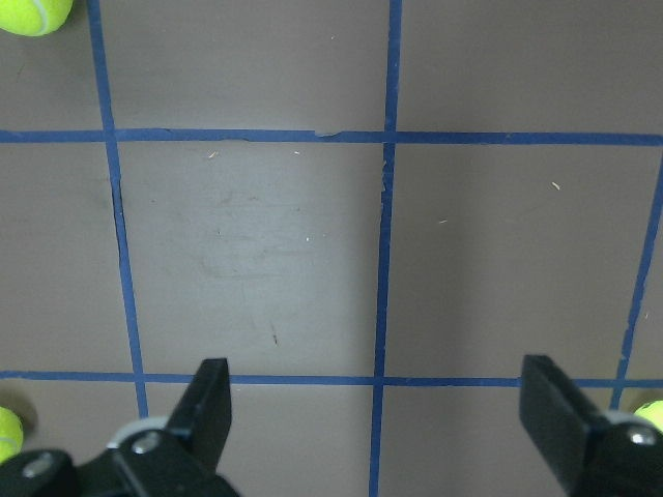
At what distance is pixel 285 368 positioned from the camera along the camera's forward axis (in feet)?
1.571

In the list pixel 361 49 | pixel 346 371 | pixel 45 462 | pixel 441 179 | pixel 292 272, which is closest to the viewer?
pixel 45 462

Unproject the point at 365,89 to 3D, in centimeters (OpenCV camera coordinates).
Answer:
(2.1, -13.0, 40.0)

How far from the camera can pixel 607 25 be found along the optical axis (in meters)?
0.384

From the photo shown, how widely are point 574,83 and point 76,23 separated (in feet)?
1.334

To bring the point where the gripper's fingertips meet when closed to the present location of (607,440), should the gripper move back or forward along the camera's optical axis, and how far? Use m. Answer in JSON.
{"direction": "back", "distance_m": 0.059}

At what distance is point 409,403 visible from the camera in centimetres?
49.0

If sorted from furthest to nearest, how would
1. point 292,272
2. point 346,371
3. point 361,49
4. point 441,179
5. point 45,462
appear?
point 346,371, point 292,272, point 441,179, point 361,49, point 45,462

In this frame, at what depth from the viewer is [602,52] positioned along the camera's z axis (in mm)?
390

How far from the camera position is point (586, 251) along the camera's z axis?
440 mm

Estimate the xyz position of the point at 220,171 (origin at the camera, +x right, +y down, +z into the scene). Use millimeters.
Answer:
(-104, -66, 421)

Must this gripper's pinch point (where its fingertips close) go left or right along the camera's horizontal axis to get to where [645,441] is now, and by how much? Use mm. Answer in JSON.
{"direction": "right", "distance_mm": 49}

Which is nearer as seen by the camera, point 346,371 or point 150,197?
point 150,197

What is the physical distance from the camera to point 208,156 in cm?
41.8

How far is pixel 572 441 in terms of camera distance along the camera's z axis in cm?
11.1

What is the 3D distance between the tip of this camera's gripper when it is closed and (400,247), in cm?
28.7

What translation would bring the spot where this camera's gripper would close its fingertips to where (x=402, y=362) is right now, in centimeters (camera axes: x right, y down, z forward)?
(5.0, 7.6, 31.7)

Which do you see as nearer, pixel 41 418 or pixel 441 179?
pixel 441 179

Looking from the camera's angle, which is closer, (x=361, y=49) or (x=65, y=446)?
(x=361, y=49)

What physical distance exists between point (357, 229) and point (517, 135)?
0.517ft

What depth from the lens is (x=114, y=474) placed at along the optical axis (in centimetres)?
9.3

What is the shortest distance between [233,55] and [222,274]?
19.2 centimetres

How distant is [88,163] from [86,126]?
0.101 ft

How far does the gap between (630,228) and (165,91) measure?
0.422 metres

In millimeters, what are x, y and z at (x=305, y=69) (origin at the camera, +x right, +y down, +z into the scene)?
(-29, -145, 396)

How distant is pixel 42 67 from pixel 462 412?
1.625 ft

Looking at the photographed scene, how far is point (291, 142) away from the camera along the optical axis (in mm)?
413
